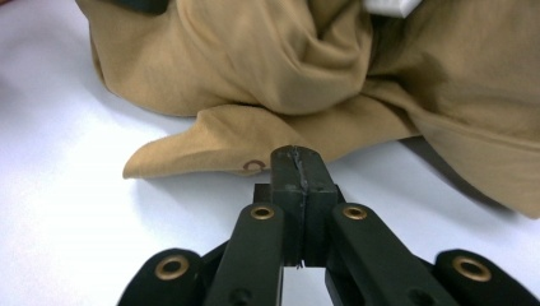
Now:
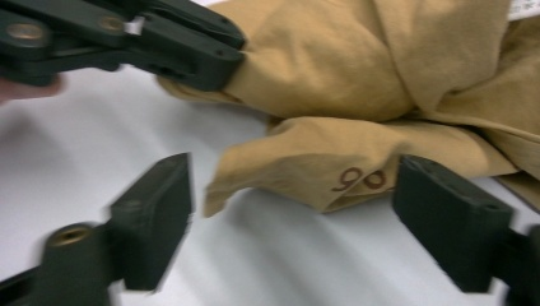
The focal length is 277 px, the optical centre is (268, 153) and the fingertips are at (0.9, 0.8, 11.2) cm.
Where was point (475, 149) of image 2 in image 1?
[388, 120]
